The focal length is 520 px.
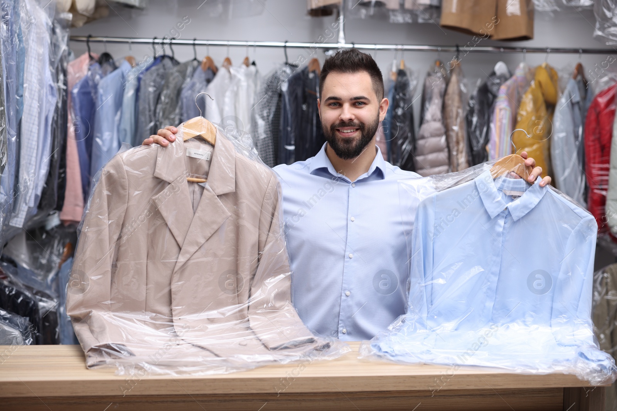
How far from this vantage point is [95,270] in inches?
53.9

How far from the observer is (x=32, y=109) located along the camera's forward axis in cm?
211

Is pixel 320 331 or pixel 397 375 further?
pixel 320 331

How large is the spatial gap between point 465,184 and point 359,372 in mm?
654

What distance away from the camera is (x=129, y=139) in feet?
8.79

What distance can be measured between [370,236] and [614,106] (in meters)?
1.75

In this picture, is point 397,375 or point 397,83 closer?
point 397,375

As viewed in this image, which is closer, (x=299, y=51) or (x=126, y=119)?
(x=126, y=119)

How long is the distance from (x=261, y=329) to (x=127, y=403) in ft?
1.23

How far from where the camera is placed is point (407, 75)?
2.90 metres

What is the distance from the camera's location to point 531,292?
1516 mm

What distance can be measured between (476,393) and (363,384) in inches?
14.3

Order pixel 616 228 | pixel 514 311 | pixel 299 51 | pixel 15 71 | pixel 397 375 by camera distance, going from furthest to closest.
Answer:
pixel 299 51 → pixel 616 228 → pixel 15 71 → pixel 514 311 → pixel 397 375

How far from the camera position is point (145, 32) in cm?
317

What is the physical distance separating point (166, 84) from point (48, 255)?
1.15m

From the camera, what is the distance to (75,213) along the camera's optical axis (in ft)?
8.45

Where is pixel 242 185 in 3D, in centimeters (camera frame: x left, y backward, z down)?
(19, -154, -6)

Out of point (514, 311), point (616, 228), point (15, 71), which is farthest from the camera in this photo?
point (616, 228)

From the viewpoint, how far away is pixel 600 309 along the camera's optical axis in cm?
251

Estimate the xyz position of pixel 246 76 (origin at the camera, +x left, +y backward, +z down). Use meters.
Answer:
(0.33, -2.78, -0.68)

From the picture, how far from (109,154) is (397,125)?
1.48 m

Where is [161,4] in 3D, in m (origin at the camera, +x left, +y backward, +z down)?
(0.88, -3.13, -1.20)

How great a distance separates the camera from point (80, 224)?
142 cm
